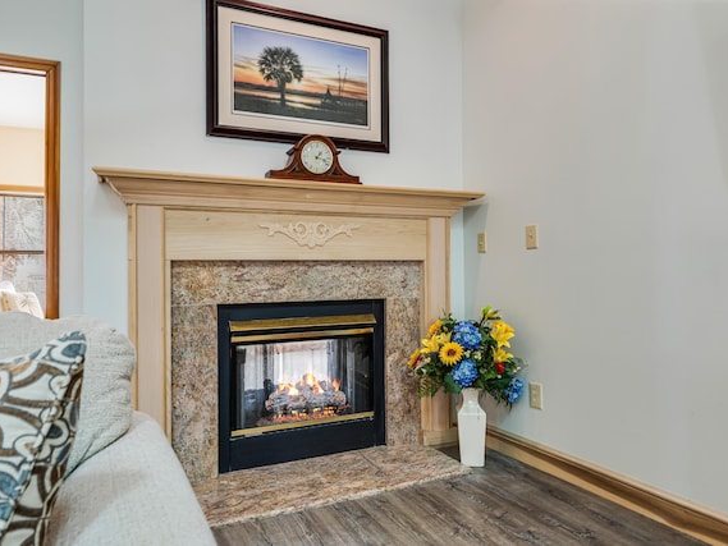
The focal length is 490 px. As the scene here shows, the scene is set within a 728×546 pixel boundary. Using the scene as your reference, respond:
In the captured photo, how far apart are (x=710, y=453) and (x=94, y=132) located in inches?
116

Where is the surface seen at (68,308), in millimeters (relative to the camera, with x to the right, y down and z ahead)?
(-1441, 175, 2397)

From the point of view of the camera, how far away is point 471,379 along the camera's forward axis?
2.52m

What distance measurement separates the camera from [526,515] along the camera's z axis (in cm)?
204

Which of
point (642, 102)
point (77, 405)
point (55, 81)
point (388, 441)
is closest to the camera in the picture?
point (77, 405)

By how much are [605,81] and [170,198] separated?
2.08m

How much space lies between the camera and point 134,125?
2.40m

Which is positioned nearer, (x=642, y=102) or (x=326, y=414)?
(x=642, y=102)

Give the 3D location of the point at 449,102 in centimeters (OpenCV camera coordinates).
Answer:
(55, -109, 314)

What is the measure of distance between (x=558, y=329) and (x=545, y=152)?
91 cm

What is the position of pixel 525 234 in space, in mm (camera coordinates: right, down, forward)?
(879, -209, 2674)

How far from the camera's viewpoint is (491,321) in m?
2.82

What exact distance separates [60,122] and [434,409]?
2528mm

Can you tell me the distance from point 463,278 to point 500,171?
70cm

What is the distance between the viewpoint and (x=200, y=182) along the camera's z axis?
2.31 metres

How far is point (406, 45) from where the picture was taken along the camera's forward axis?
303 cm

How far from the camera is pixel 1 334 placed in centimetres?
100

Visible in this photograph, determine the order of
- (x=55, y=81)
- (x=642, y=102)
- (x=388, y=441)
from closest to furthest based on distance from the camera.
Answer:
(x=642, y=102), (x=55, y=81), (x=388, y=441)

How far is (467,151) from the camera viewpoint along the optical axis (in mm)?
3128

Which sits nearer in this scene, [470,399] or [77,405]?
[77,405]

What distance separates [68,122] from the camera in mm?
2434

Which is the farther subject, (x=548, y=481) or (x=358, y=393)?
(x=358, y=393)

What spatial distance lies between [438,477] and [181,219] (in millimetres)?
1785
